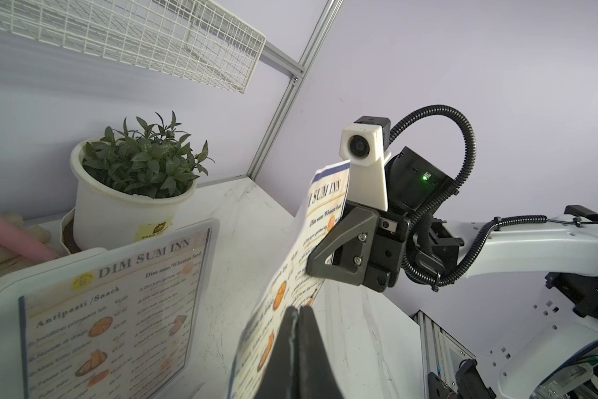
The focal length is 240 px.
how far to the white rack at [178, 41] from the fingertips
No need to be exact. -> 18 inches
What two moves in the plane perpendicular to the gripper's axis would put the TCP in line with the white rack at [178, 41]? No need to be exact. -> left: 8 inches; up: 4 inches
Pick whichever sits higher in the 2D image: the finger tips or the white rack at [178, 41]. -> the white rack at [178, 41]
